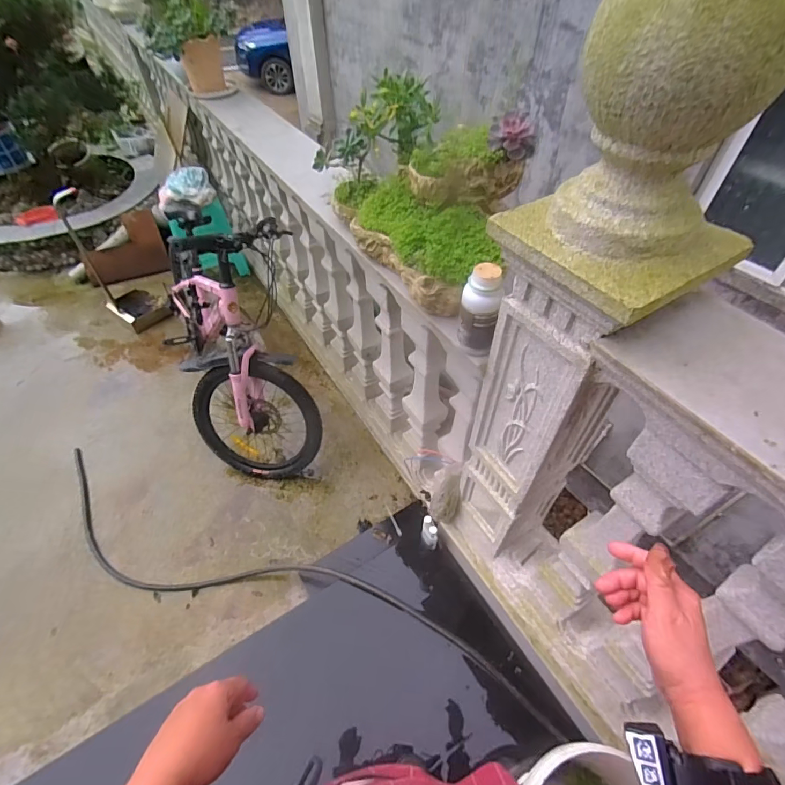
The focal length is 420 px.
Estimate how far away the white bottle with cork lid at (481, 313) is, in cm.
77.9
